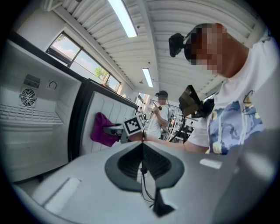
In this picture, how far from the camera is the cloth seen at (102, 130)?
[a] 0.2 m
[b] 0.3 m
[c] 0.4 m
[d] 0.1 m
b
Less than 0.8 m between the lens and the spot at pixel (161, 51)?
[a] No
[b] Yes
a
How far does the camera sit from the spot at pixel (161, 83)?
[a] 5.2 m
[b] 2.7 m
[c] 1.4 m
b
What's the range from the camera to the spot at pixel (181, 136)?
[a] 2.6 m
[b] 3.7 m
a
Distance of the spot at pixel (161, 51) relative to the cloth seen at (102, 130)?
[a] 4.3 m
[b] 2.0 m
b
